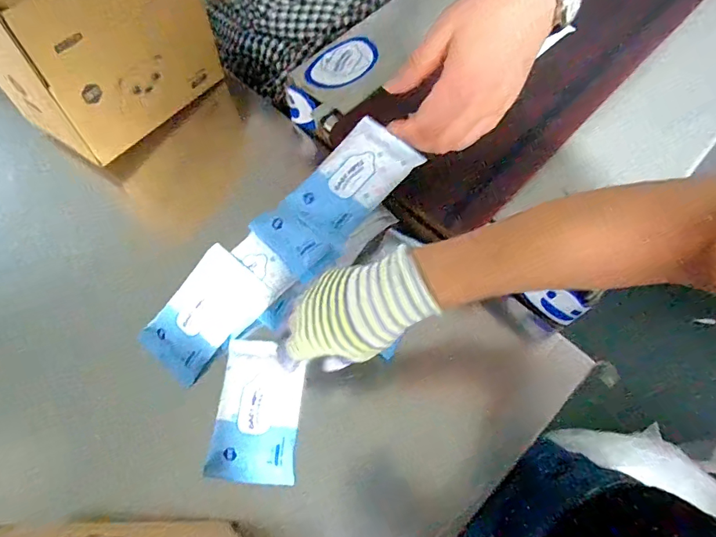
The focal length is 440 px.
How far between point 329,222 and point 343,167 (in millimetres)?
64

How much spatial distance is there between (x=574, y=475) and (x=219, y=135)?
0.635 metres

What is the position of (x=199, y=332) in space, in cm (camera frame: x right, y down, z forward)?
(-16.9, 6.8, 45.9)

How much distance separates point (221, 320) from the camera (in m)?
0.465

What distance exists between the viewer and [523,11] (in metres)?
0.315

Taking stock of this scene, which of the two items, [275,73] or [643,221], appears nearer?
[643,221]

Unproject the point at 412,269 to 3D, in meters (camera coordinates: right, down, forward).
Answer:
(0.046, 0.001, 0.367)

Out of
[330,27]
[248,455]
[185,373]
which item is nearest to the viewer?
[248,455]

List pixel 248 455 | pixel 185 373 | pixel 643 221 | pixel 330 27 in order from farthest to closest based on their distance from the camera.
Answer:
pixel 330 27
pixel 185 373
pixel 248 455
pixel 643 221

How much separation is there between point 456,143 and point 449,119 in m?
0.022

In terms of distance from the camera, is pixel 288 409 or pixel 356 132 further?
pixel 356 132

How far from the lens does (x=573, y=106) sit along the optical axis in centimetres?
74.4

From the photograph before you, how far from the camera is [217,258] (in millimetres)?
483

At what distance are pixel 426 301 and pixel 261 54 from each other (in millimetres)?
617

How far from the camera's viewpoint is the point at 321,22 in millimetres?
746

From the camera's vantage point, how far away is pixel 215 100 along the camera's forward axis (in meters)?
0.653

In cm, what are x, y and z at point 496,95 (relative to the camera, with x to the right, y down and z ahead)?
(10.8, -13.6, 34.9)

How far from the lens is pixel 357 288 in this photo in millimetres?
372

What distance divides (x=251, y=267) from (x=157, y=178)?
0.277 meters

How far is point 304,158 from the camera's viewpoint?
677 millimetres

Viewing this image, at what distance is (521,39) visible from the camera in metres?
0.328

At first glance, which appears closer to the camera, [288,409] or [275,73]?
[288,409]

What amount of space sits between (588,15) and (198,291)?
0.717m
